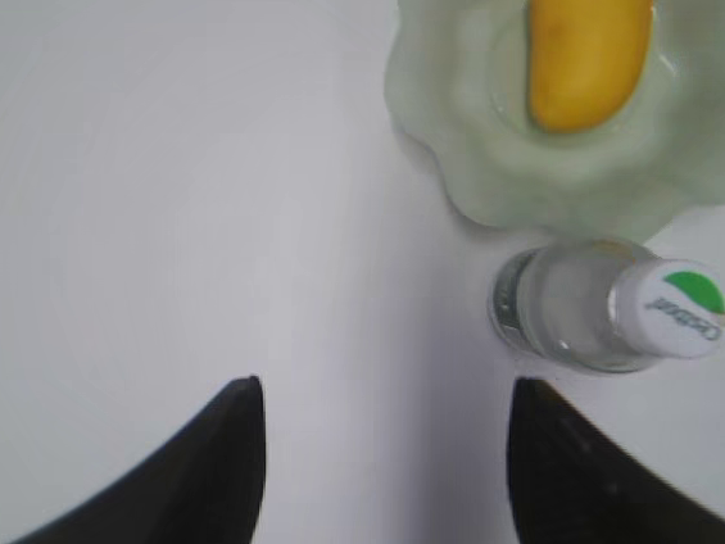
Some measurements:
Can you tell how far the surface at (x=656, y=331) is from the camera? about 19 cm
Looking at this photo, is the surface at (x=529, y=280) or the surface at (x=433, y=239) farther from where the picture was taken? the surface at (x=433, y=239)
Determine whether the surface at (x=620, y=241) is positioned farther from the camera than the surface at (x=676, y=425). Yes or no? no
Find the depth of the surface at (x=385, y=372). about 36 cm
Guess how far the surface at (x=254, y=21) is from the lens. about 37 cm
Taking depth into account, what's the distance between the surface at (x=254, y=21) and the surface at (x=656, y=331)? about 29 cm
